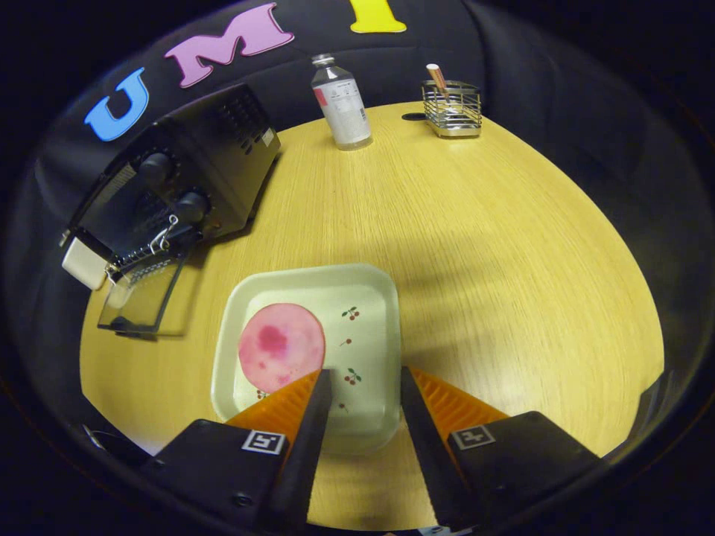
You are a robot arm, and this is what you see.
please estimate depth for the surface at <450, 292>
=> 17.5 centimetres.
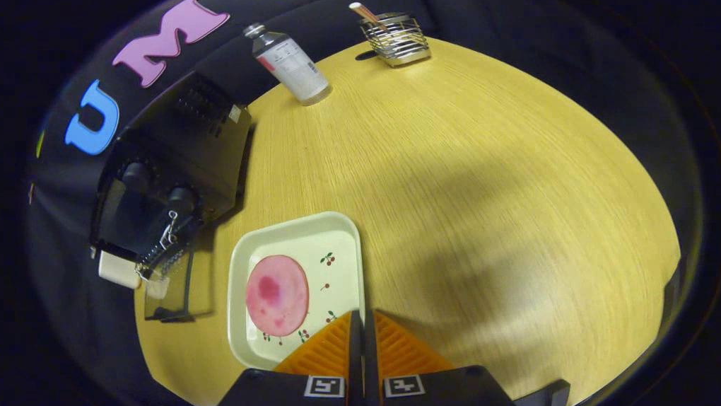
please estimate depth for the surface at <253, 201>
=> 27.7 centimetres.
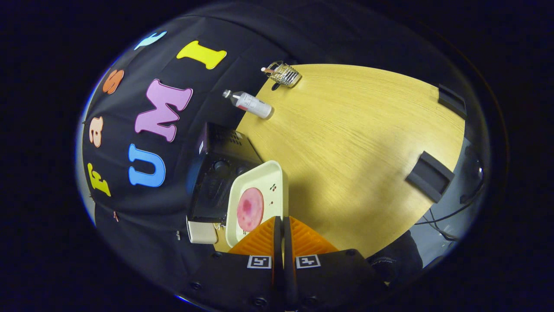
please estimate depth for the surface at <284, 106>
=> 45.1 centimetres.
